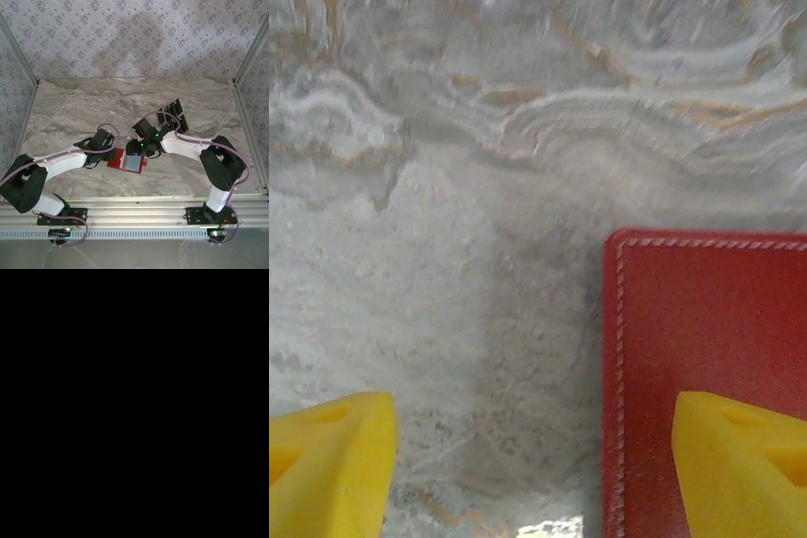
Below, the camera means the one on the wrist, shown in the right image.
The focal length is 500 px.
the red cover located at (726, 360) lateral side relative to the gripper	Right.
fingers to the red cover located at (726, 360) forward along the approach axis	2.5 cm.
